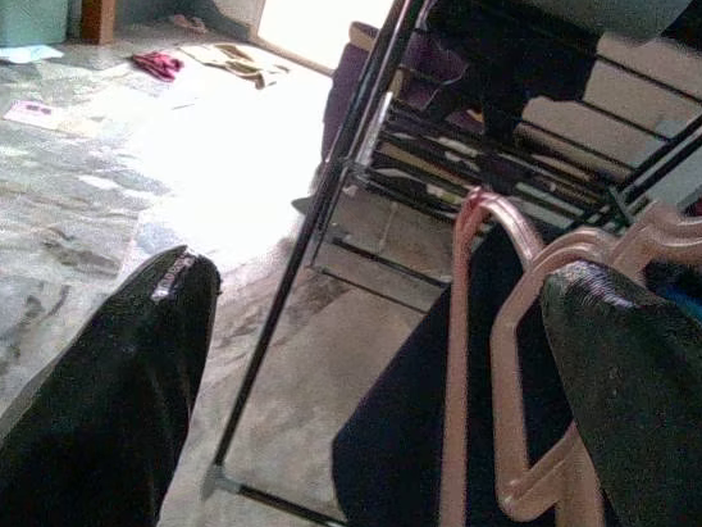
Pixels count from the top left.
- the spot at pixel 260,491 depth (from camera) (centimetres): 84.0
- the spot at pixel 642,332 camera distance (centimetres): 7.3
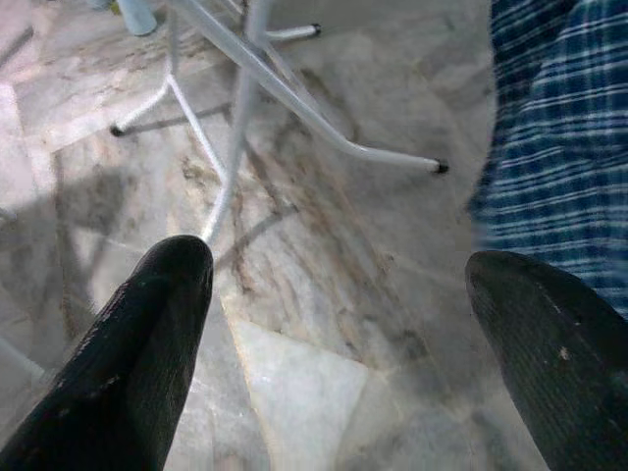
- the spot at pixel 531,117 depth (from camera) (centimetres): 28.9
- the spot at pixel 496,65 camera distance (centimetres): 34.5
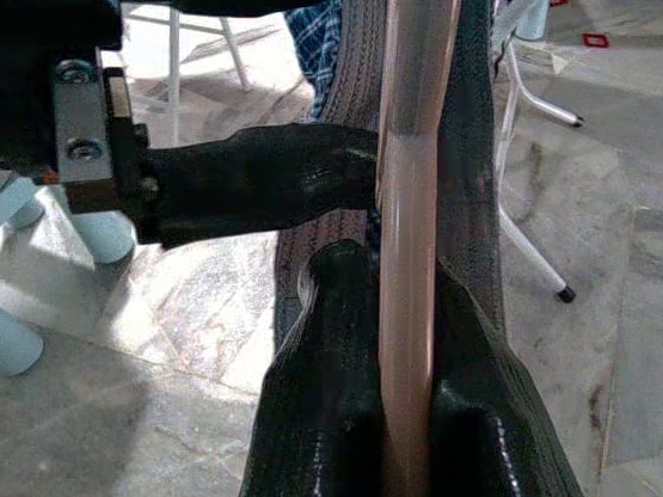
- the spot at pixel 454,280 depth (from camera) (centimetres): 7.6
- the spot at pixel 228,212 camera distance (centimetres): 11.7
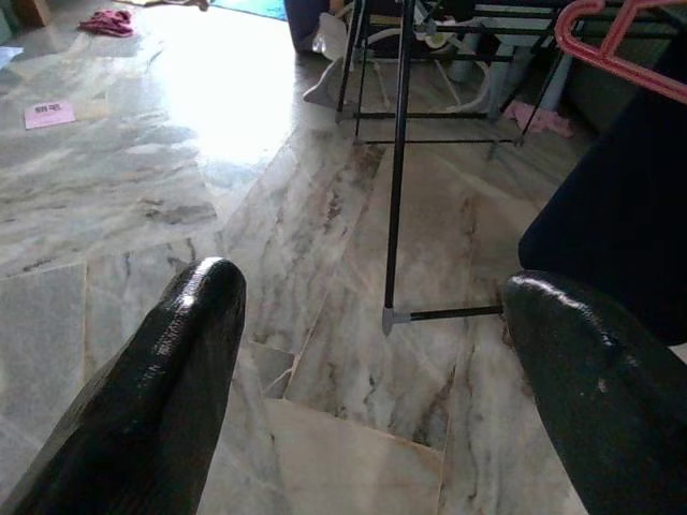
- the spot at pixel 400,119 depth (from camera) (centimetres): 72.3
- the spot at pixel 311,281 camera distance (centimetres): 97.8
